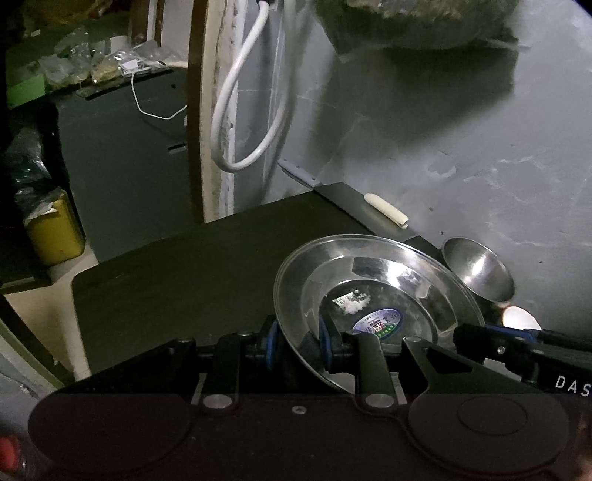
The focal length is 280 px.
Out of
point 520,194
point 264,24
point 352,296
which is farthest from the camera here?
point 264,24

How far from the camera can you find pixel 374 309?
0.196 m

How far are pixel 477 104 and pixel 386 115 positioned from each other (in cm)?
16.5

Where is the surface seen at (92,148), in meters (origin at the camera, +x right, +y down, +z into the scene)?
(-0.656, -0.339, 0.652)

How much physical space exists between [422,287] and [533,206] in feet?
0.890

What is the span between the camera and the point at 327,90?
0.487m

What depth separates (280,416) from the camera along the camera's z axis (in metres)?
0.053

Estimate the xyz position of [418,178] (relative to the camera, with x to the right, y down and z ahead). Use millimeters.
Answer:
(202, -129, 429)

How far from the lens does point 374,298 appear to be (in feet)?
0.667

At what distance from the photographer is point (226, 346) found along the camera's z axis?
8.9 centimetres

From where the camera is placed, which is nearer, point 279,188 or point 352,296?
point 352,296

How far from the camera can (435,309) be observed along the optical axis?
20.3 centimetres

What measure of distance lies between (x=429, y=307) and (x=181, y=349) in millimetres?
190

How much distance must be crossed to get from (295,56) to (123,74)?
2.165 feet

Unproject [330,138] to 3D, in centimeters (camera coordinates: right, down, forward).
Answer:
(6.5, -23.8, 53.2)

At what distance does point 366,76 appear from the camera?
1.363ft

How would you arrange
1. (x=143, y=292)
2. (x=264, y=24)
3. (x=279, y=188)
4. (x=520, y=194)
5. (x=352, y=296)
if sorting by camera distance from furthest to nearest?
(x=279, y=188), (x=264, y=24), (x=520, y=194), (x=143, y=292), (x=352, y=296)

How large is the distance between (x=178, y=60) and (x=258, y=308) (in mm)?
1015

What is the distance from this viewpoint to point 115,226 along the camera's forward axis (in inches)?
35.30

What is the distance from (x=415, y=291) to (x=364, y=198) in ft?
1.033

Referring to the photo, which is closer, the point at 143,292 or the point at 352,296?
the point at 352,296

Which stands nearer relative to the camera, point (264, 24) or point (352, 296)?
point (352, 296)

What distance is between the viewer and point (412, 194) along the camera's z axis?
0.448m
